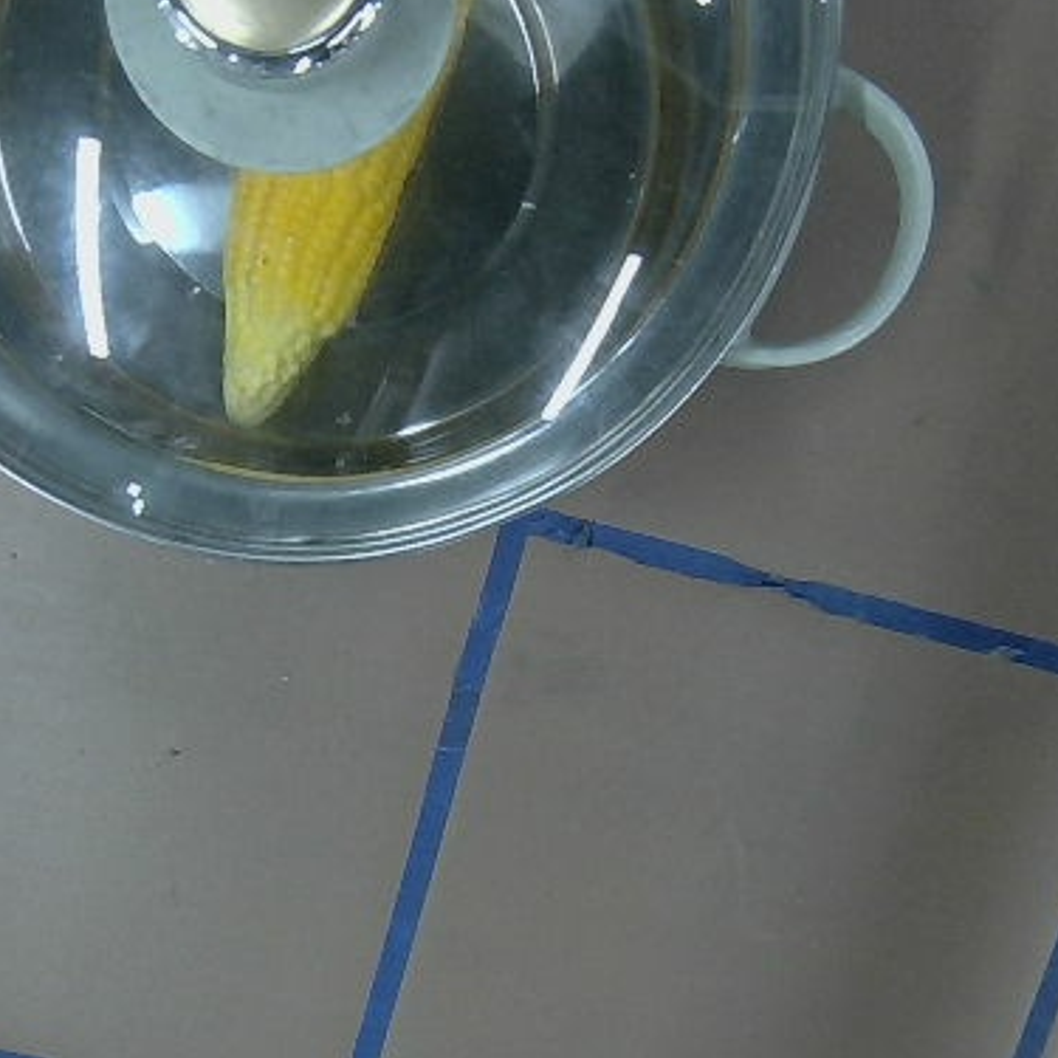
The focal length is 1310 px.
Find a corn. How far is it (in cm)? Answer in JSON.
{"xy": [306, 232], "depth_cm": 33.6}
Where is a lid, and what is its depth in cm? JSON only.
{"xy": [379, 351], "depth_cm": 39.6}
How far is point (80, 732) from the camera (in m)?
0.455
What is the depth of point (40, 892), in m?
0.465
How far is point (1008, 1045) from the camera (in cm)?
48.4
